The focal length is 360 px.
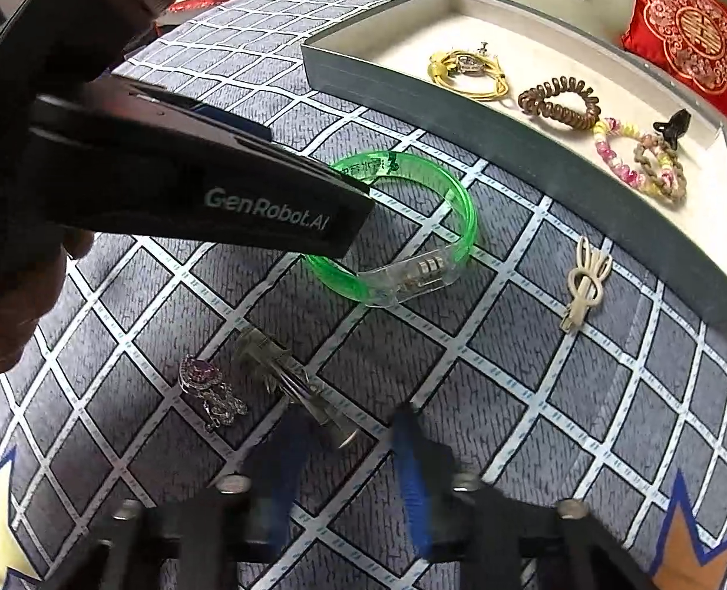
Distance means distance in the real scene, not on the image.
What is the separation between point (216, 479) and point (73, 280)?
0.143 metres

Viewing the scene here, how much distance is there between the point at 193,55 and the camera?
26.1 centimetres

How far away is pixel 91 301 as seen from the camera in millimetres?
154

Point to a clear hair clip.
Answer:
(291,383)

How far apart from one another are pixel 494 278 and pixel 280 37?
0.280 m

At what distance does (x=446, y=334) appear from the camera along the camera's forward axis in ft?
0.455

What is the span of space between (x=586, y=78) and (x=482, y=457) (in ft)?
1.002

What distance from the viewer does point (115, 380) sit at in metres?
0.135

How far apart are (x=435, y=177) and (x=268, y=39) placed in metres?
0.230

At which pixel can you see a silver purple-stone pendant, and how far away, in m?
[206,385], 0.125 m

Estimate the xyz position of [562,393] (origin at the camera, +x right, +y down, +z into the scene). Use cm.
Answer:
(8.1, 3.8, 12.6)

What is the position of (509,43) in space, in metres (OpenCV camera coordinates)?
(0.128, -0.222, 0.242)

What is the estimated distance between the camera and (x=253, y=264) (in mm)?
156

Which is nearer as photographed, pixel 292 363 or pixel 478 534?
pixel 478 534

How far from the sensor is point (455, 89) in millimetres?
201

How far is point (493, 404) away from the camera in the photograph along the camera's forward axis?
126mm

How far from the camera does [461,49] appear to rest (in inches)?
9.05

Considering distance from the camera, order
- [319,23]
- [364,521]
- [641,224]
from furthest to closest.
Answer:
[319,23] → [641,224] → [364,521]
